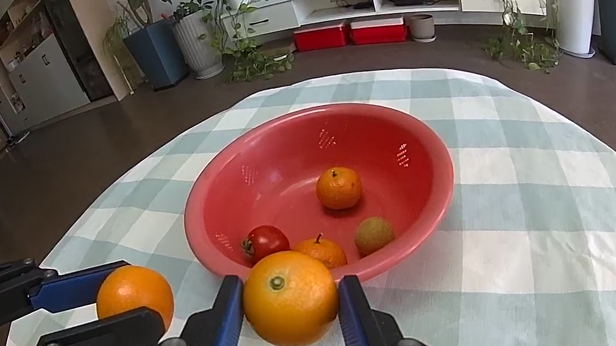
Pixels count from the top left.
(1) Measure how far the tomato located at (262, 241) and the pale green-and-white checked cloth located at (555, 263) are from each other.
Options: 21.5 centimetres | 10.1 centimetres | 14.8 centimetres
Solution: 21.5 centimetres
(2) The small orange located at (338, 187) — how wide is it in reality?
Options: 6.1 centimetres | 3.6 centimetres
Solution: 3.6 centimetres
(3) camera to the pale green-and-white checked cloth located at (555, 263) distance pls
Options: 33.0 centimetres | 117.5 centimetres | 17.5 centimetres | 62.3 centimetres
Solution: 17.5 centimetres
